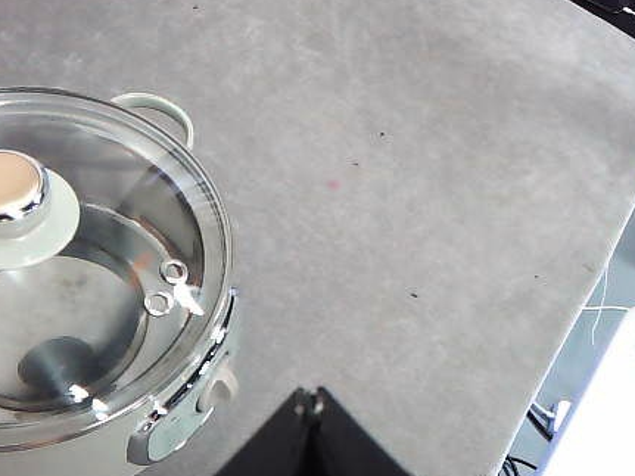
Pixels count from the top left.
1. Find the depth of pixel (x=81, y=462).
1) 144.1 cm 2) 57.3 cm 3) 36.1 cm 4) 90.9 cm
3
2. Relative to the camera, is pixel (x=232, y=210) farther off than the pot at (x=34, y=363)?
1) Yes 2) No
1
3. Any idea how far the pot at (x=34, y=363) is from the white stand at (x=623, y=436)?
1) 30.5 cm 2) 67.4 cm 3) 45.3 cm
3
